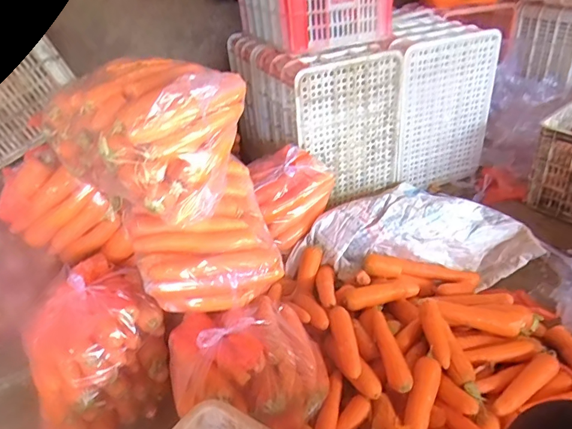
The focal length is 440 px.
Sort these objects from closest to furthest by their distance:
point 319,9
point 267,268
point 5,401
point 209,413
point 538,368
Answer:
1. point 209,413
2. point 267,268
3. point 538,368
4. point 5,401
5. point 319,9

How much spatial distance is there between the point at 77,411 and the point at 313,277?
0.591 metres

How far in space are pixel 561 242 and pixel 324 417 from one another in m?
1.155

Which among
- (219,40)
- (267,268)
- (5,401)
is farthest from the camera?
(219,40)

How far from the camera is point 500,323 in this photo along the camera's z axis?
99.3 centimetres

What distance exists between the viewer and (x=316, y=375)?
81.2 cm

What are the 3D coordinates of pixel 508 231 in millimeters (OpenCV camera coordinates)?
(615, 47, 1223)

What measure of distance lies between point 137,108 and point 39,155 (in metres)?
0.388

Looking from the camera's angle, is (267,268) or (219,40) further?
(219,40)

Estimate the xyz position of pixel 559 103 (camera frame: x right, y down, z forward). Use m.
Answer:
(1.070, -0.436, 1.735)

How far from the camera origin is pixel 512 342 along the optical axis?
96.7cm

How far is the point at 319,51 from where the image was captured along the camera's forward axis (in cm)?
140.5

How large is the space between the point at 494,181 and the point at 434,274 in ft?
2.144

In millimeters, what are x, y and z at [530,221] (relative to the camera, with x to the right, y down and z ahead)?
(878, 27, 1587)

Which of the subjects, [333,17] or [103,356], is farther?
[333,17]

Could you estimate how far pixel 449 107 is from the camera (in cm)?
156.2

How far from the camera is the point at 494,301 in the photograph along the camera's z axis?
1.054m

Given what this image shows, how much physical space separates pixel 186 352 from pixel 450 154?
1.235m

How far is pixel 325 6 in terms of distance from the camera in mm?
1382

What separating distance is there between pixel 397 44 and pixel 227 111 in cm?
95.4

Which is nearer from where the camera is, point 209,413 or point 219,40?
point 209,413

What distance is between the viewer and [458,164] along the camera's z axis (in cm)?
165.3

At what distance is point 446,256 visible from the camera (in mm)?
1204
